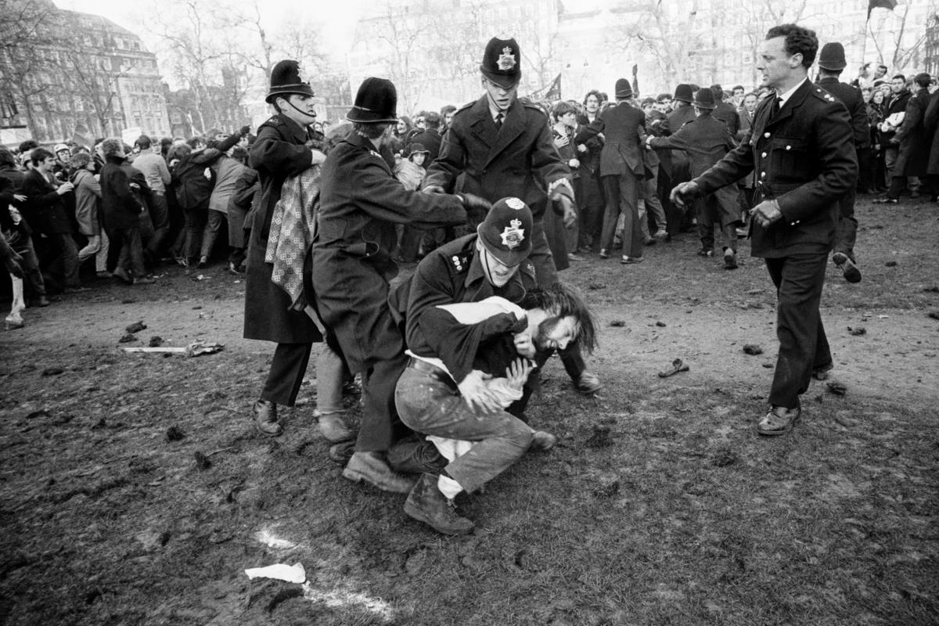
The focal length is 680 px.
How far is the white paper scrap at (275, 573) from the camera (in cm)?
306.8
